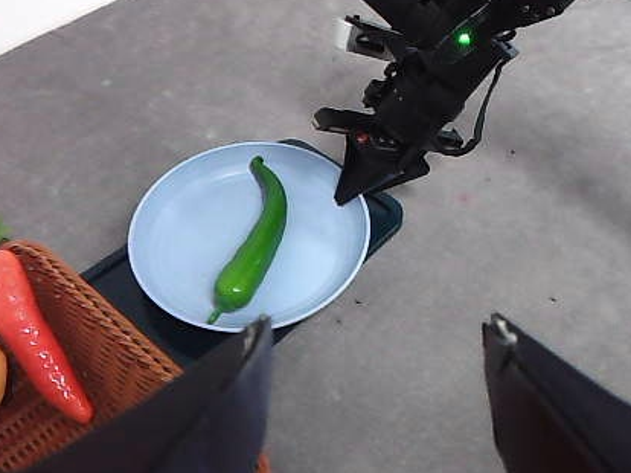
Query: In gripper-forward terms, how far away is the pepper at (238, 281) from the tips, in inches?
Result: 14.9 inches
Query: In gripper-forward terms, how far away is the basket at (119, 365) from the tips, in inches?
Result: 11.4 inches
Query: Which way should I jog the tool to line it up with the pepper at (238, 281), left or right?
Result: Left
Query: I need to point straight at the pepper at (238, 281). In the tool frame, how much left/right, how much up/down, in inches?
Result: 4.4 inches left, then 7.2 inches down
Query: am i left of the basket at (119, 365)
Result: No
